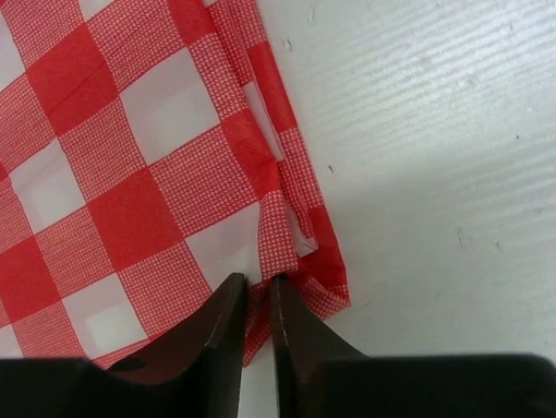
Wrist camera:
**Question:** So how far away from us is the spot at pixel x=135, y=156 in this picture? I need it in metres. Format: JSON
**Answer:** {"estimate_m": 0.153}

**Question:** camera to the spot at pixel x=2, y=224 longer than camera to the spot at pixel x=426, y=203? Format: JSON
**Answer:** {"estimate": true}

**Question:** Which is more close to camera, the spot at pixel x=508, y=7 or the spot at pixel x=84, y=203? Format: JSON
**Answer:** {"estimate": "spot at pixel x=508, y=7"}

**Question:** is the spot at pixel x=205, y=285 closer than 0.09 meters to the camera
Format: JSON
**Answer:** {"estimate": false}

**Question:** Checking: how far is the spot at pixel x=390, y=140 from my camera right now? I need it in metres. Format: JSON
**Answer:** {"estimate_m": 0.137}

